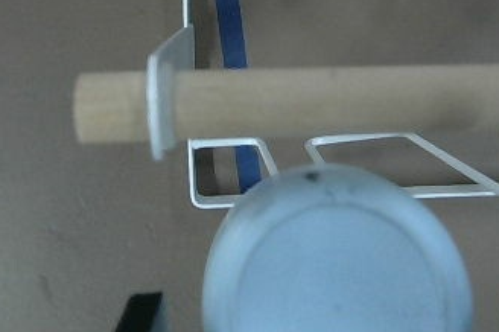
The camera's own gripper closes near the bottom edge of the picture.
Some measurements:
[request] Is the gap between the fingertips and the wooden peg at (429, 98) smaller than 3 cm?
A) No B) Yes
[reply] A
